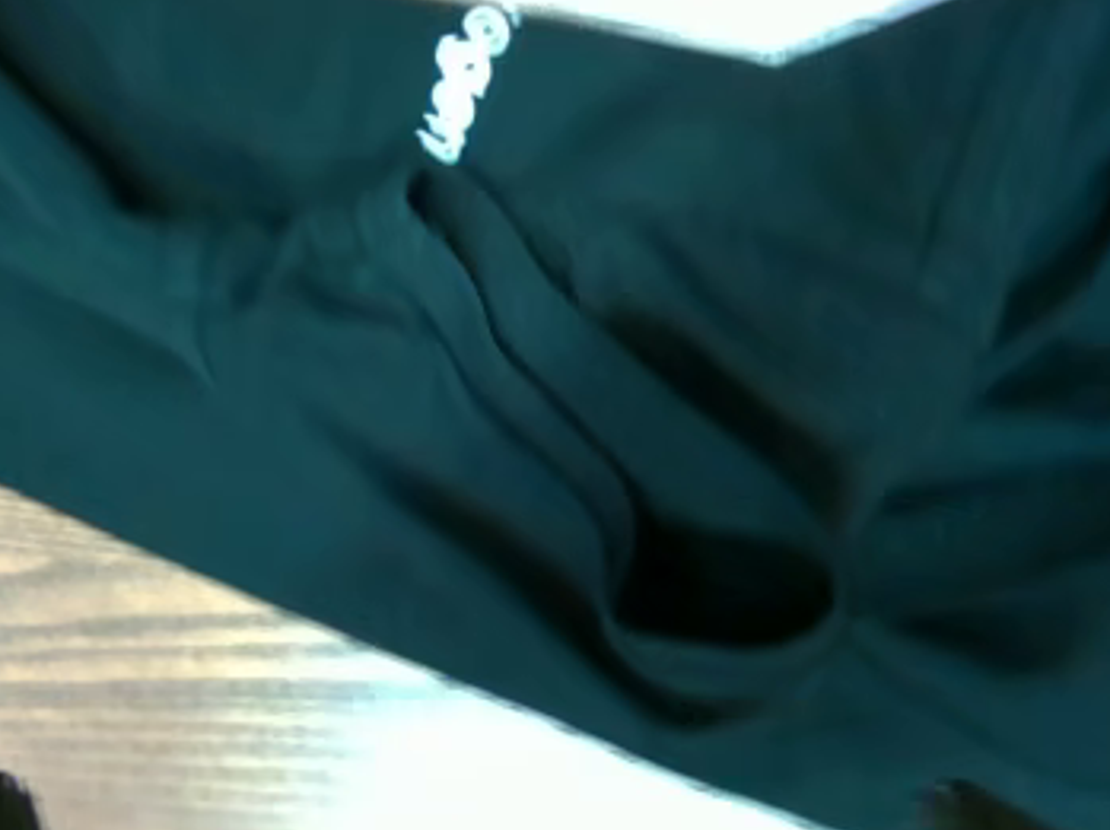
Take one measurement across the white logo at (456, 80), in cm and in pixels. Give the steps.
Actual size ≈ 3.5 cm
Opposite edges: (427, 151), (488, 8)
Size in the image = √((488 - 427)² + (151 - 8)²) = 155 px
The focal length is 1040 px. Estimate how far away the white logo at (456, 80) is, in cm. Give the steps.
Depth = focal length · actual size / size in the image = 1040 · 3.5 / 155 = 23.5 cm
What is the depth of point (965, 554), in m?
0.22
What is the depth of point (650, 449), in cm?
24.1
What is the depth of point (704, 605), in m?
0.25
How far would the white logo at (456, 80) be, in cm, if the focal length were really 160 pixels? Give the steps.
Depth = focal length · actual size / size in the image = 160 · 3.5 / 155 = 3.6 cm
